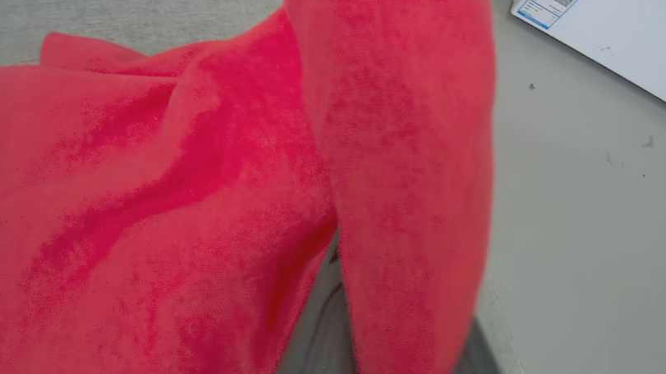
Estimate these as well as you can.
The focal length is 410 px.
Operator: distance from camera to the garment at pixel [102, 214]?
Robot: The camera is 12.9 centimeters from the garment at pixel [102, 214].
Operator: distance the surface at [10, 43] and the surface at [71, 27]
Robot: Approximately 2.5 centimeters.
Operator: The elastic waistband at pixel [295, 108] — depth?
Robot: No elastic waistband in view, so I can't say.
Operator: What is the distance between the camera and the surface at [167, 9]?
Robot: 20.7 centimeters from the camera.
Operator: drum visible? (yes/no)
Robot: No.
